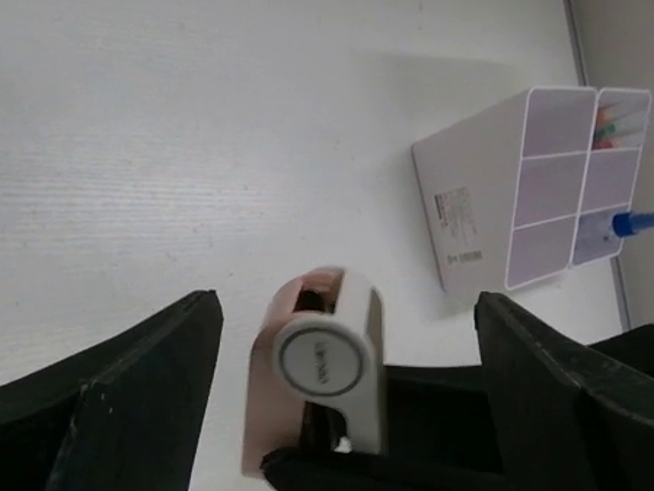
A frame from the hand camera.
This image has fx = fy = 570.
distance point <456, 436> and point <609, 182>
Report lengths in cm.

~40.8 cm

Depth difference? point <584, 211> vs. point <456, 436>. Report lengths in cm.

~31.5 cm

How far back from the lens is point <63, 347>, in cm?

~33.7 cm

